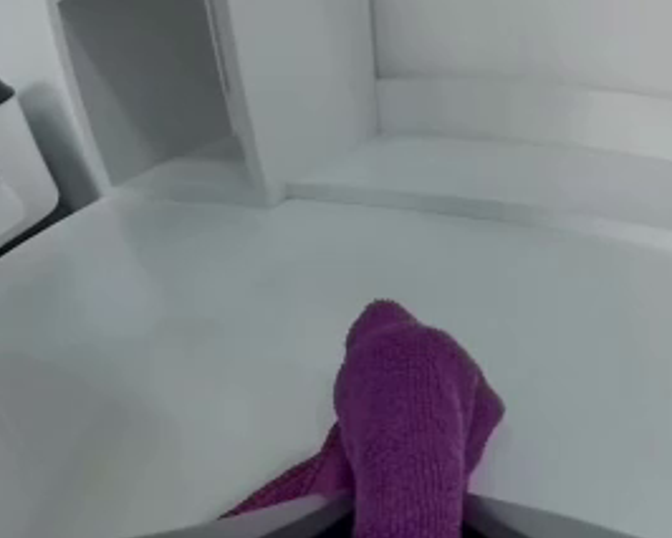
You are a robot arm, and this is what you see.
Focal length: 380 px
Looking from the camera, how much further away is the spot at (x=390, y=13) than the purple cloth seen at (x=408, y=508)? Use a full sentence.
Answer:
From the viewpoint, the spot at (x=390, y=13) is farther than the purple cloth seen at (x=408, y=508) by approximately 35.8 centimetres.
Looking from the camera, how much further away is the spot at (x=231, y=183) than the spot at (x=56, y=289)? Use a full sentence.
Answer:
From the viewpoint, the spot at (x=231, y=183) is farther than the spot at (x=56, y=289) by approximately 10.1 centimetres.
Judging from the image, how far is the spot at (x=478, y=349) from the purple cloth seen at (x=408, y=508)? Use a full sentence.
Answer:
The distance from the spot at (x=478, y=349) to the purple cloth seen at (x=408, y=508) is 10.8 centimetres.
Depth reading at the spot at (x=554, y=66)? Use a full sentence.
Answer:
The camera's distance to the spot at (x=554, y=66) comes out to 35.6 centimetres.
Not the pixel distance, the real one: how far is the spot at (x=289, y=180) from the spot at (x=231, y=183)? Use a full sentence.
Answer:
Measured point to point, the spot at (x=289, y=180) and the spot at (x=231, y=183) are 7.3 centimetres apart.
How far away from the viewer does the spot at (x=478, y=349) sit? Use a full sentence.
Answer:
Looking through the camera, the spot at (x=478, y=349) is about 16.3 centimetres away.
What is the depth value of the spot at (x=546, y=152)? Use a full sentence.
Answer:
The spot at (x=546, y=152) lies at roughly 35.3 centimetres from the camera.
